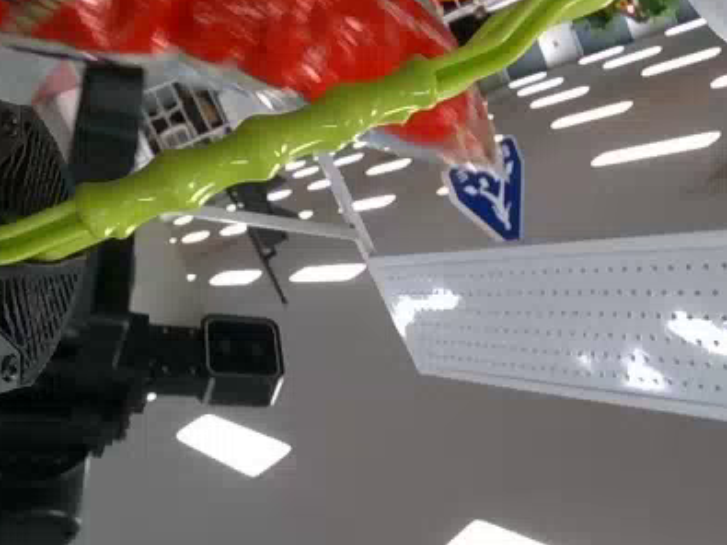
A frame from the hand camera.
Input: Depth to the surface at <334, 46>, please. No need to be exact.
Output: approximately 20 centimeters
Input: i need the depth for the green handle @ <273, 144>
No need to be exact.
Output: approximately 14 centimeters
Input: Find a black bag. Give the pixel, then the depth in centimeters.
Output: The camera can't see the black bag from here.
